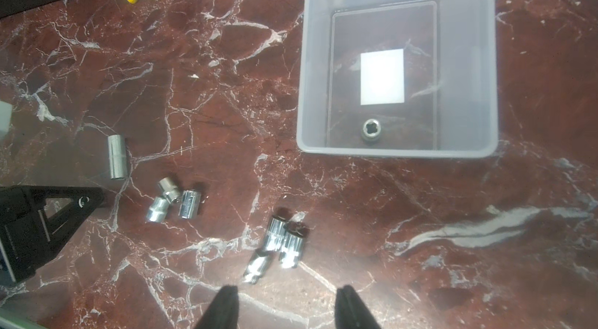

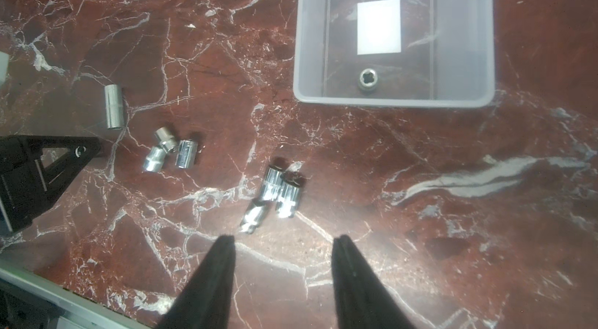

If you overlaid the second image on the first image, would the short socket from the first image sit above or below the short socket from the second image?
below
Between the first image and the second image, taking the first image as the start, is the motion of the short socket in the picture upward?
yes
